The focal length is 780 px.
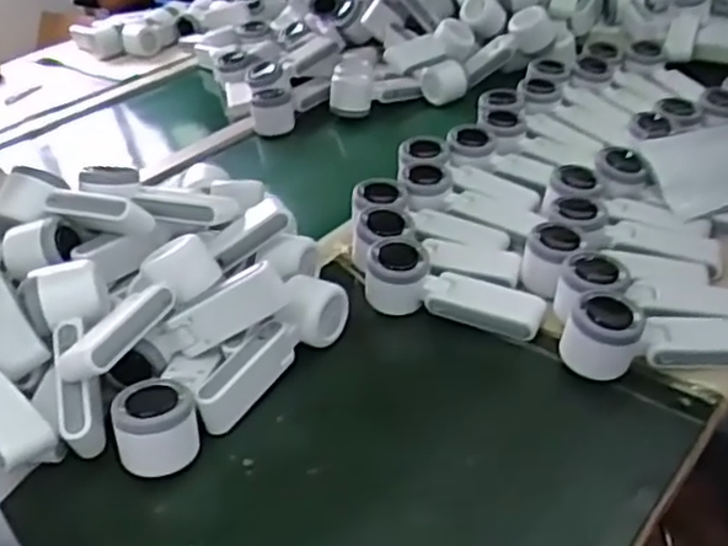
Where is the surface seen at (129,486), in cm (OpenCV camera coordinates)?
(-17.5, 16.0, 59.7)

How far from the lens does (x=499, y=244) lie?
0.777m

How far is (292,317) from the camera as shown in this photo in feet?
2.190

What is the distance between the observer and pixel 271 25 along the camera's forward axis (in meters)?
1.422

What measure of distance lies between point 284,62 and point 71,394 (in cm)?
71.8

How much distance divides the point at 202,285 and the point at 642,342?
369mm

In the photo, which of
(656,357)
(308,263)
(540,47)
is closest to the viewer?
(656,357)

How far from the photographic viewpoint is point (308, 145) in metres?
1.150

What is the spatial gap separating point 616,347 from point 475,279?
0.505ft

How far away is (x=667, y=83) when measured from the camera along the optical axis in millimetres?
1023

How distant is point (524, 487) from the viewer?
1.818 ft

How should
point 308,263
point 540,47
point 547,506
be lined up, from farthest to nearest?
point 540,47, point 308,263, point 547,506

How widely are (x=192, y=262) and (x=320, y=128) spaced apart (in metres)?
0.518

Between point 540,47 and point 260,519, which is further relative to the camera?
point 540,47

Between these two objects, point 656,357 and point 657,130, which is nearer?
point 656,357

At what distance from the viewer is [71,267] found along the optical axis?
65.8 cm

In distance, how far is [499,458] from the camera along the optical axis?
0.581 meters

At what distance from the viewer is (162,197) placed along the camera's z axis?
2.448ft

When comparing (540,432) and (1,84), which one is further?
(1,84)

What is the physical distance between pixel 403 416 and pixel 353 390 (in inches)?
2.09

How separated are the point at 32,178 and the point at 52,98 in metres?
0.825

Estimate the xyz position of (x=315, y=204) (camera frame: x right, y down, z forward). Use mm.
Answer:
(-71, -100, 1157)

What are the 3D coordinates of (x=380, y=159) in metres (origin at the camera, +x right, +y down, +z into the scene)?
(0.025, -0.168, 1.157)
